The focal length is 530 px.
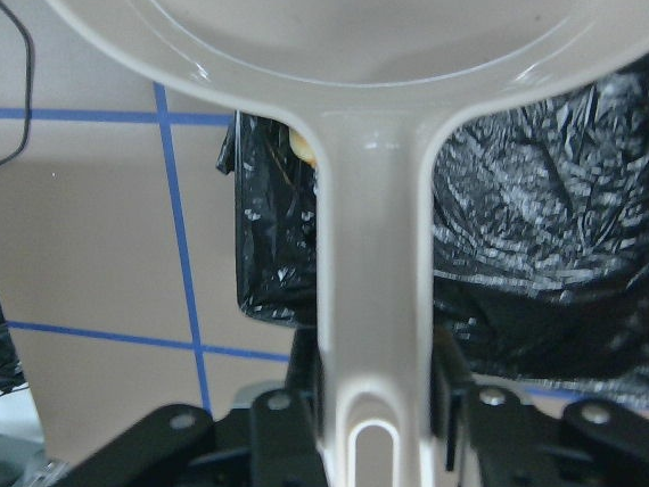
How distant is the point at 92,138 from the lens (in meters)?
0.49

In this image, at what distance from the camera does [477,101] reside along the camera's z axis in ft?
0.48

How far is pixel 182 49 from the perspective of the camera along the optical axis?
16.5cm

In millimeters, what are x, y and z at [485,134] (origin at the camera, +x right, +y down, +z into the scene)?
(116, -78, 377)

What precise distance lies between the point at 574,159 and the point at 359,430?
30.4 centimetres

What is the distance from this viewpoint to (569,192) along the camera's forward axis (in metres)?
0.38

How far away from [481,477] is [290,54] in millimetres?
138

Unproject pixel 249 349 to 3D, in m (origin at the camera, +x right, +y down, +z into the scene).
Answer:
(-0.077, 0.110, 0.543)

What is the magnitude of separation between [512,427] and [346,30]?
0.13 meters

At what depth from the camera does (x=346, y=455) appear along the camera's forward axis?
0.14 metres

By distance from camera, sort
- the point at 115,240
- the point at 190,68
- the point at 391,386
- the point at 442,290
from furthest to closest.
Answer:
the point at 115,240, the point at 442,290, the point at 190,68, the point at 391,386

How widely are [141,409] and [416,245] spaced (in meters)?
0.57

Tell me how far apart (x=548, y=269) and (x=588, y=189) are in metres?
0.06

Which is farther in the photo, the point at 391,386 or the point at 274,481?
the point at 391,386

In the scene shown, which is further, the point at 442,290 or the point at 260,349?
the point at 260,349

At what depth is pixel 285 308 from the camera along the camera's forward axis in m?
0.43

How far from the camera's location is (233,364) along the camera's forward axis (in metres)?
0.56

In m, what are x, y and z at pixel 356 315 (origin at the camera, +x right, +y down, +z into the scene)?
(0.009, 0.019, 0.138)

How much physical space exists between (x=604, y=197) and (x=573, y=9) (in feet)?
0.80

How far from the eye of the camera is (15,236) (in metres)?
0.56

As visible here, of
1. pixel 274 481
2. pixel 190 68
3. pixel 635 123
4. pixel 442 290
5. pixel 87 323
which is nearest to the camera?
pixel 274 481

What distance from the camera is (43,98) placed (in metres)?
0.49

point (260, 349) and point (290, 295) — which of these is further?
point (260, 349)
